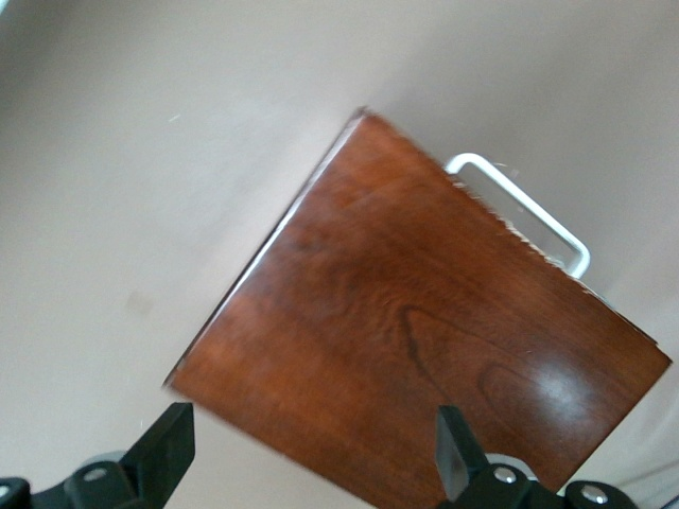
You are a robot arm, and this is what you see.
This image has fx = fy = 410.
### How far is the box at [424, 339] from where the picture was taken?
325 millimeters

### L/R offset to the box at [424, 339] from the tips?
75 millimeters to the right

